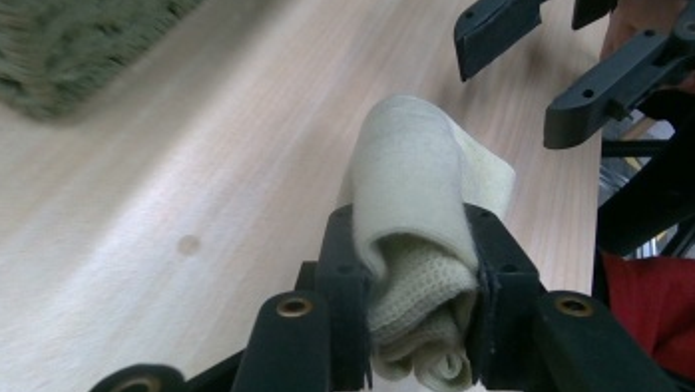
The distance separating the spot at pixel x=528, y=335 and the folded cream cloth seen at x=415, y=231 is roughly 26 mm.
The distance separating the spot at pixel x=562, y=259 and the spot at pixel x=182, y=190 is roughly 156 mm.
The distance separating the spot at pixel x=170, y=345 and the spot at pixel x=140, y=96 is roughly 81 mm.
